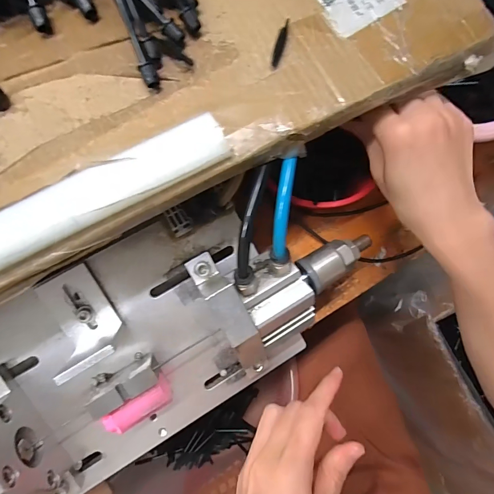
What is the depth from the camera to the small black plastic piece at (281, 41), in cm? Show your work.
Edges: (288, 18), (272, 69)
Physical size parallel to the image plane ≈ 3.2 cm
Size in pixels = √((288 - 272)² + (69 - 18)²) = 53 px
Focal length ≈ 340 px
Distance from the camera = focal length × physical size / size in pixels = 340 × 3.2 / 53 = 20.5 cm
